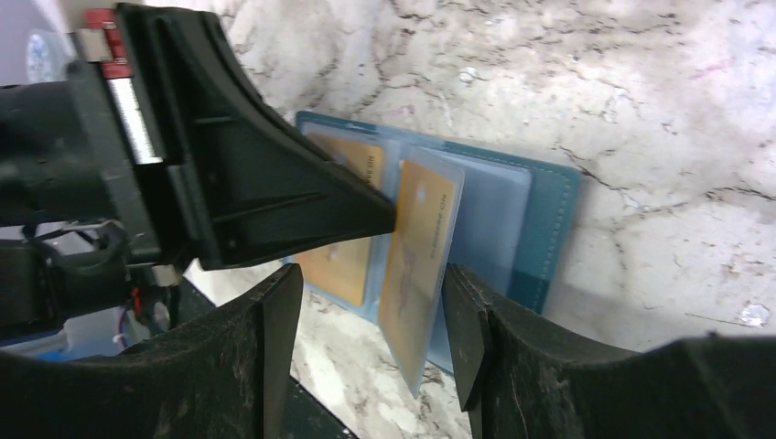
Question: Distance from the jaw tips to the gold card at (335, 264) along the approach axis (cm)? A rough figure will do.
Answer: 4 cm

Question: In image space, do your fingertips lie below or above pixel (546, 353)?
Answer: Above

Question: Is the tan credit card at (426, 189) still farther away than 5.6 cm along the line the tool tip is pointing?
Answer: Nope

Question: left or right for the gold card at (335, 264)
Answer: Left

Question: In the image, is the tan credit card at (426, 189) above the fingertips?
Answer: Yep

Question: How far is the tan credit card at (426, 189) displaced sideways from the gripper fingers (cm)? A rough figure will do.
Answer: Right by 2 cm

